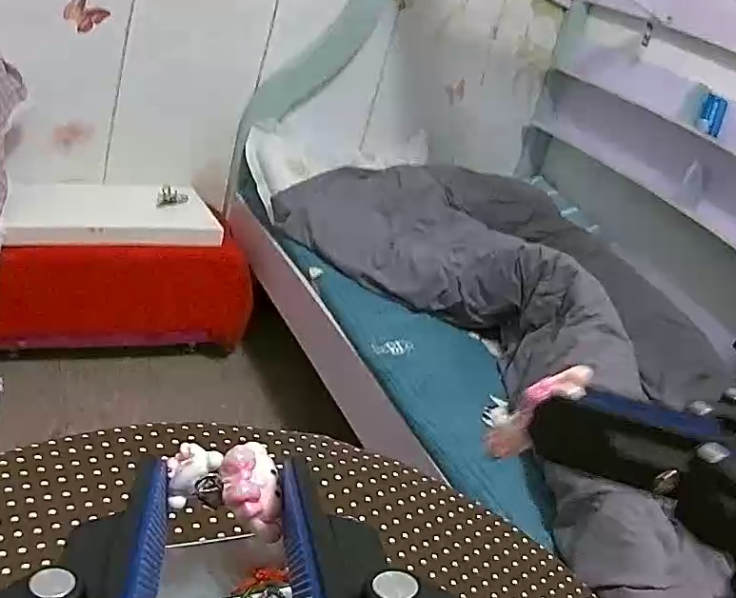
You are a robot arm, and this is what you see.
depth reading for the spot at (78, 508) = 0.31 meters.
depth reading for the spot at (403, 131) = 1.91 meters.
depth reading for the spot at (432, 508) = 0.41 meters.
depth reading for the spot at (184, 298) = 1.45 meters.
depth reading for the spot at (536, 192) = 1.83 meters.
